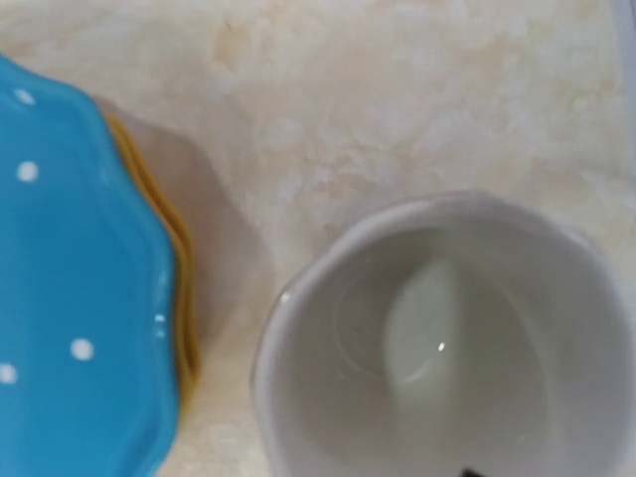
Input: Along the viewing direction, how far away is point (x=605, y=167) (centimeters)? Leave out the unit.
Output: 20.6
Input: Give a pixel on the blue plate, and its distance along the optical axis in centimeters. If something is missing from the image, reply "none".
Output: (x=70, y=278), 15.4 cm
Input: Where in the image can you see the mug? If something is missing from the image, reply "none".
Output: (x=437, y=337)
